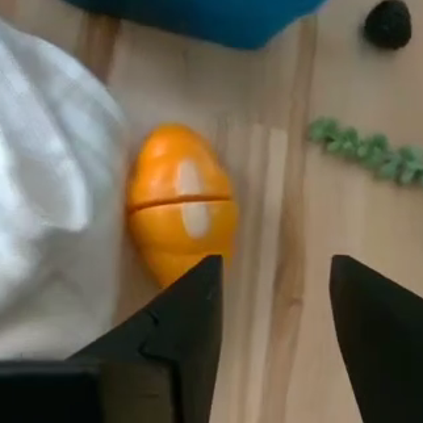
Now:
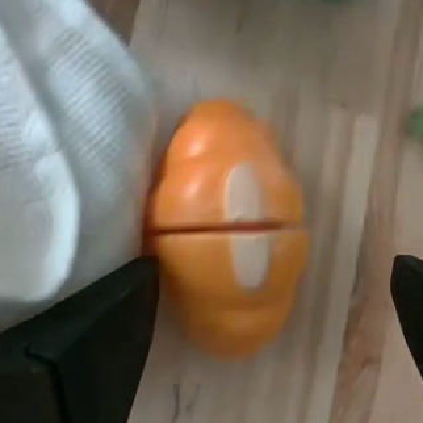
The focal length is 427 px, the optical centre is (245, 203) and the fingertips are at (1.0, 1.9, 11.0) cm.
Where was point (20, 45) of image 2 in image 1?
[42, 93]
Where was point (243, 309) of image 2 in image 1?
[195, 254]
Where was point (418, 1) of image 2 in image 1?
[309, 49]
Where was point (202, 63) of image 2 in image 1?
[159, 98]
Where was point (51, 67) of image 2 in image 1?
[62, 106]
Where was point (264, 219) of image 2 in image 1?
[204, 193]
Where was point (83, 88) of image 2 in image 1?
[83, 118]
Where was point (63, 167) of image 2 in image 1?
[75, 165]
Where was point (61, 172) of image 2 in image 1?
[74, 168]
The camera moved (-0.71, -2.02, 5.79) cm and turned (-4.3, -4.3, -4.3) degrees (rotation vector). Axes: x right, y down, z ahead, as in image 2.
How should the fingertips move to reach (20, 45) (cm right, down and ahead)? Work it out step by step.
Same point in image 1: (42, 93)
Lens distortion: small
Without the rotation = (42, 93) rotated by (4.3, 4.3, 4.3) degrees = (86, 48)
Parallax in x = 86 - 20 = 66 px
Pixels from centre = 86 - 245 = -159 px
Depth = (focal length * move right - pixels from centre * move ahead) / parallax = (427 * (-0.71) - (-159) * 5.79) / 66 = (-303.17 - (-920.61)) / 66 = 617.44 / 66 = 9.4 cm
Right of the camera = (x - centre x) * depth / focal length = (20 - 245) * 9.4 / 427 = -5.0 cm
Down from the camera = (y - centre y) * depth / focal length = (45 - 203) * 9.4 / 427 = -3.5 cm
From the fingertips = (right, down, depth) - fingertips = (-5.0, -3.5, 9.4) - (1.0, 1.9, 11.0) = (-6.0, -5.4, -1.6) cm
If I closed now, would that point be between the fingertips? no
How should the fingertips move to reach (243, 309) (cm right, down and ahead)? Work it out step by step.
Same point in image 1: (195, 254)
Lens distortion: small
Without the rotation = (195, 254) rotated by (4.3, 4.3, 4.3) degrees = (225, 219)
Parallax in y = 219 - 309 = -90 px
Pixels from centre = 219 - 203 = 16 px
Depth = (focal length * move down - pixels from centre * move ahead) / parallax = (427 * (-2.02) - 16 * 5.79) / (-90) = (-862.54 - 92.64) / (-90) = -955.18 / (-90) = 10.6 cm
Right of the camera = (x - centre x) * depth / focal length = (243 - 245) * 10.6 / 427 = 0.0 cm
Down from the camera = (y - centre y) * depth / focal length = (309 - 203) * 10.6 / 427 = 2.6 cm
From the fingertips = (right, down, depth) - fingertips = (0.0, 2.6, 10.6) - (1.0, 1.9, 11.0) = (-1.0, 0.7, -0.4) cm
If I closed now, would that point be between the fingertips? yes
